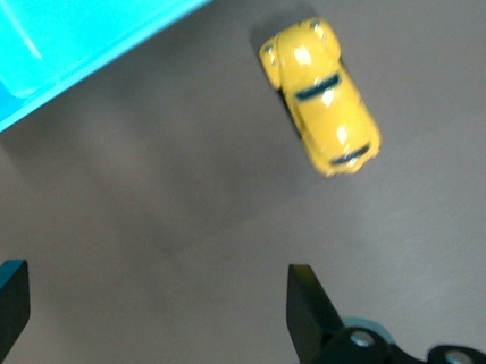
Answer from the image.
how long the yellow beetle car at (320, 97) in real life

That's around 101 mm.

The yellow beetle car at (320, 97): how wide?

Maybe 42 mm.

